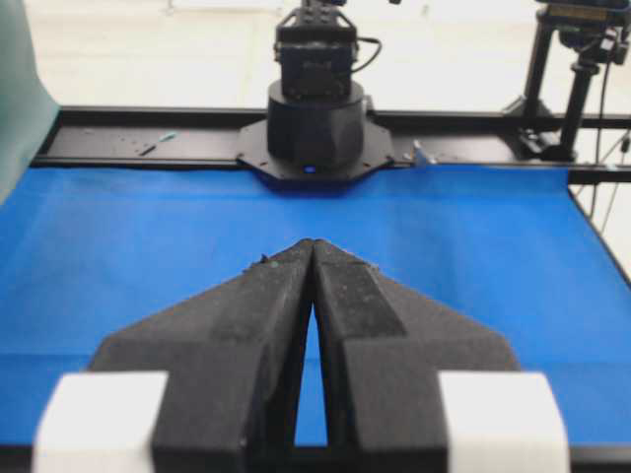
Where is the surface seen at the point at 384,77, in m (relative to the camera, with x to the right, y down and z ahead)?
(0.335, -0.649, 2.632)

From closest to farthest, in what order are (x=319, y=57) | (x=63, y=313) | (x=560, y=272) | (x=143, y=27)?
(x=63, y=313), (x=560, y=272), (x=319, y=57), (x=143, y=27)

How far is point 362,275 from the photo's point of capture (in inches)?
5.03

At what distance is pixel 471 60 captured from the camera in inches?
110.61

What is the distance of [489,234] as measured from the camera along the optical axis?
2.273 feet

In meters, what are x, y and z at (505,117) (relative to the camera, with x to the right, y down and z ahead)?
(0.295, -0.168, 0.920)

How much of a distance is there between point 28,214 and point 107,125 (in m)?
0.242

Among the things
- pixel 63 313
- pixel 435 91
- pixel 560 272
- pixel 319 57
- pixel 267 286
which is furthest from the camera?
pixel 435 91

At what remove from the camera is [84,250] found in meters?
0.656

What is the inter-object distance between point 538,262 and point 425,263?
11.8cm

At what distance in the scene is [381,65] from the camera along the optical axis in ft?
9.021

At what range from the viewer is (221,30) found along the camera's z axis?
3311 millimetres

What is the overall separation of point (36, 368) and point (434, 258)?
1.283ft

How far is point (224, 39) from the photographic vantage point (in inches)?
125.33

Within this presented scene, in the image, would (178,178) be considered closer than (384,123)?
Yes

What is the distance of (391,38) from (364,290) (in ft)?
10.271

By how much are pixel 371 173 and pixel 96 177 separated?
34.0 cm

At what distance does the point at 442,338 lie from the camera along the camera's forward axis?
0.300ft

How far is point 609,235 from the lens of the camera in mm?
693

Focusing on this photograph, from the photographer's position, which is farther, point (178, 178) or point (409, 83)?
point (409, 83)

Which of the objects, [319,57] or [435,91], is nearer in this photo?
[319,57]

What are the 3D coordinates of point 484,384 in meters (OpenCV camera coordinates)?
(0.023, 0.019, 0.079)

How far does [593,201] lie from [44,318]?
611mm
